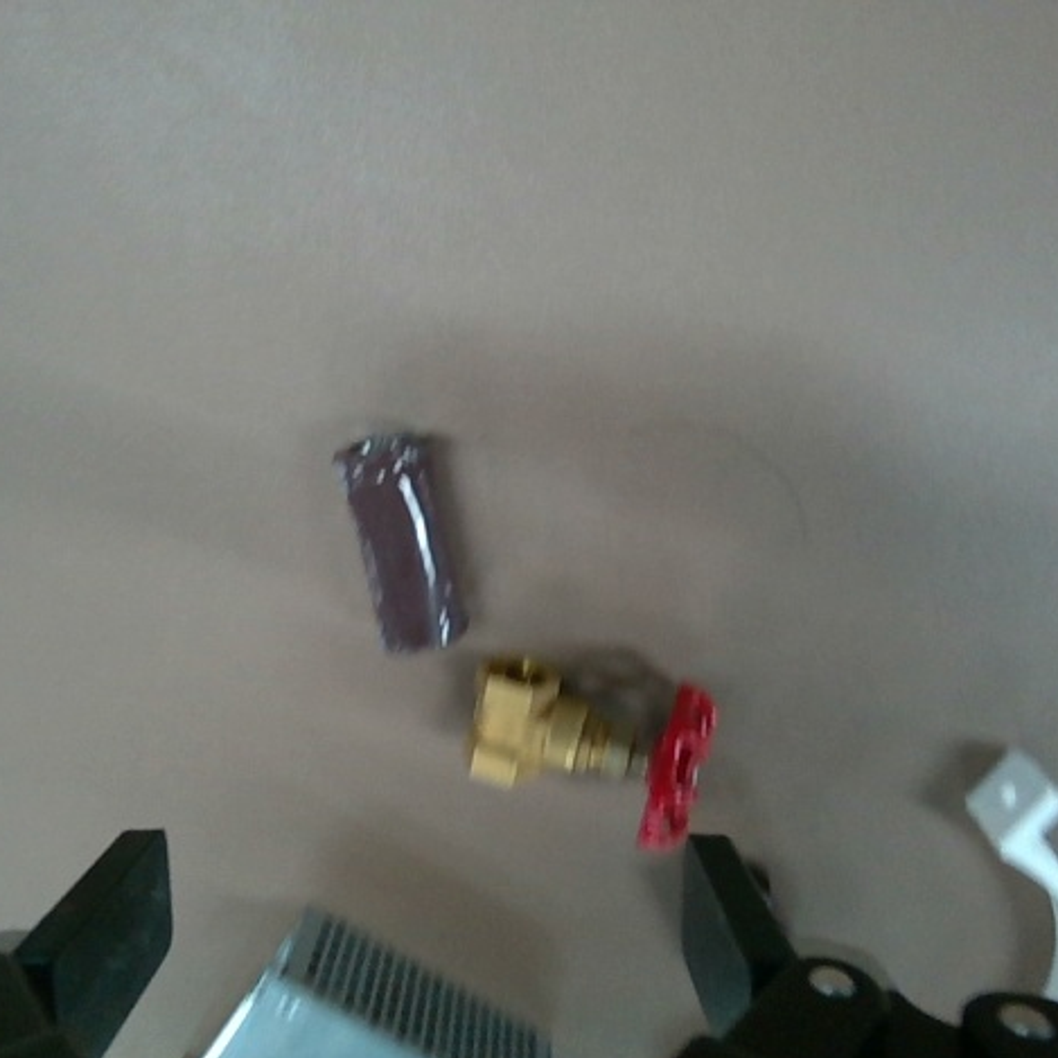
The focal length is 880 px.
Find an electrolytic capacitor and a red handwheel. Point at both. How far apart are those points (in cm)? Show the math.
Electrolytic capacitor: at (402, 542), depth ≈ 25.5 cm
Red handwheel: at (677, 768), depth ≈ 25.3 cm
Difference in the image plane ≈ 10.3 cm
Depth difference = 25.5 − 25.3 = 0.2 cm
Total distance = √(difference in the image plane² + depth difference²) = √(10.3² + 0.2²) = 10.3 cm
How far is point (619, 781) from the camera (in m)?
0.298
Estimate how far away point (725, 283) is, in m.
0.250
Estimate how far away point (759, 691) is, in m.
0.286
